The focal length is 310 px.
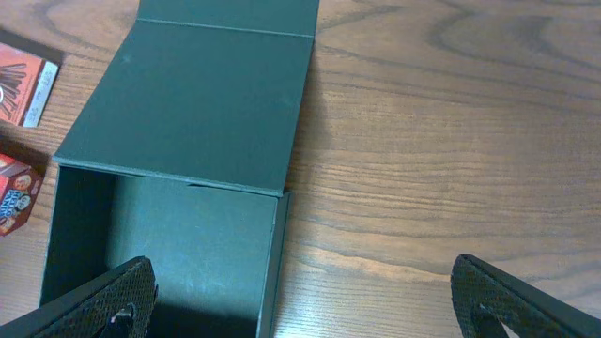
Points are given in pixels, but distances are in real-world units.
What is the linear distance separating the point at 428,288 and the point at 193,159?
0.26m

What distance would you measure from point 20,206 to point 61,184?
0.12 meters

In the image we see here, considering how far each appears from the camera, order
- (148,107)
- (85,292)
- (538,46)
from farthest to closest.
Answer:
(538,46) → (148,107) → (85,292)

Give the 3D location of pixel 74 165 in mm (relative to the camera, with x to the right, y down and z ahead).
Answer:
(-194, -2, 262)

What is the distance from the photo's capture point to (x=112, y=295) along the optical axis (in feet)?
0.25

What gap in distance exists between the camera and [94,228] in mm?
315

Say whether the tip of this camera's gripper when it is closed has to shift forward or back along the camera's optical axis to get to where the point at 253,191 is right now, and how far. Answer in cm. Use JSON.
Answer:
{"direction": "forward", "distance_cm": 14.8}

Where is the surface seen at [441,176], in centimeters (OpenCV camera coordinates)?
(14.9, 1.0, 31.3)

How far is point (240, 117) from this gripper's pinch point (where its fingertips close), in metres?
0.21

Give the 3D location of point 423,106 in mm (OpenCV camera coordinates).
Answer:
(131, -64, 316)

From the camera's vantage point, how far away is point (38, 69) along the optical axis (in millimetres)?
328

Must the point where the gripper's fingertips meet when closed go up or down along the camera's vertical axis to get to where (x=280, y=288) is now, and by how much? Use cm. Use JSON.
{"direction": "down", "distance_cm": 9.4}

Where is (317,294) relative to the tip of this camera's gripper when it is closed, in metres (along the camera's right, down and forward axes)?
(0.021, 0.099, 0.226)

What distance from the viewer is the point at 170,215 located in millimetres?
335

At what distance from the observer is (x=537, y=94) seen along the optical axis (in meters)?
0.31

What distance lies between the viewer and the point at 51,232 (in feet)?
0.86

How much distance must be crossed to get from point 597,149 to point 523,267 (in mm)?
138

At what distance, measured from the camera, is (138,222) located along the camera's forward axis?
0.34 metres

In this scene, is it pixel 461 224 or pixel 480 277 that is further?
pixel 461 224

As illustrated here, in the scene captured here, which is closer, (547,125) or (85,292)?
(85,292)

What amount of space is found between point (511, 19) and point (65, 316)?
1.344 feet

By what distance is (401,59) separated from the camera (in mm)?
319

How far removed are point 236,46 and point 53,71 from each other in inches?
8.45

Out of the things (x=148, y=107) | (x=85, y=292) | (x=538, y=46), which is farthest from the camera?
(x=538, y=46)

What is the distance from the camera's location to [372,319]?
31.5cm

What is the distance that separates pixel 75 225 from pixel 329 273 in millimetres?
254

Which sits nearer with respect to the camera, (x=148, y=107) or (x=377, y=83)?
(x=148, y=107)
